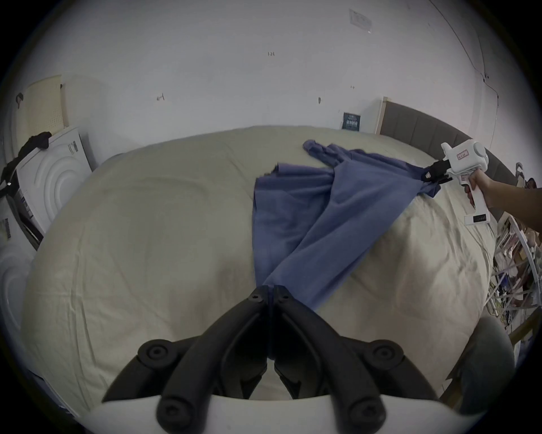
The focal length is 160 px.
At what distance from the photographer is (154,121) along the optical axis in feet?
2.18

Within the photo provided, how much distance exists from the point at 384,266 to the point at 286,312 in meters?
0.19

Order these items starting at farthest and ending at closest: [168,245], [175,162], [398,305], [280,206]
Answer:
1. [175,162]
2. [280,206]
3. [168,245]
4. [398,305]

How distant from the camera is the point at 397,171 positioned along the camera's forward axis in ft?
1.02

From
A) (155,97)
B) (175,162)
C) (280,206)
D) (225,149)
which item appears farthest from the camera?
(155,97)

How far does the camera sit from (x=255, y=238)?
21.2cm

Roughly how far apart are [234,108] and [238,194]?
770mm

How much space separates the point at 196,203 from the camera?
0.27 meters

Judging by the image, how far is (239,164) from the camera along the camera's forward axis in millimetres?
390

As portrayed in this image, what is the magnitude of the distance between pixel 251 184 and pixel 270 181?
0.147 feet

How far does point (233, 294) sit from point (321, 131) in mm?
897

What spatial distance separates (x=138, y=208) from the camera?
256mm

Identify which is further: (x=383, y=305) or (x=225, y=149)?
(x=225, y=149)

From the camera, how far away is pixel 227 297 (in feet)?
0.52

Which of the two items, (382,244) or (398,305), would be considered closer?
(398,305)

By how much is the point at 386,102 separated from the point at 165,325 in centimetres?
161.4

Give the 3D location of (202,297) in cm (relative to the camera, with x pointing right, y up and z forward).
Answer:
(-7.6, -8.8, 15.3)

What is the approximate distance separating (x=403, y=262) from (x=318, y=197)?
0.18 m

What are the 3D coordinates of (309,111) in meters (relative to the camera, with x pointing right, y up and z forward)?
(0.252, 0.700, 0.891)

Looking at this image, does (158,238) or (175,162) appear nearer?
(158,238)

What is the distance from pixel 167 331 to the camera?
4.68 inches

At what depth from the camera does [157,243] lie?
0.660 ft

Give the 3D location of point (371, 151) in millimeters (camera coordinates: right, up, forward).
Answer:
(430, 286, 564)
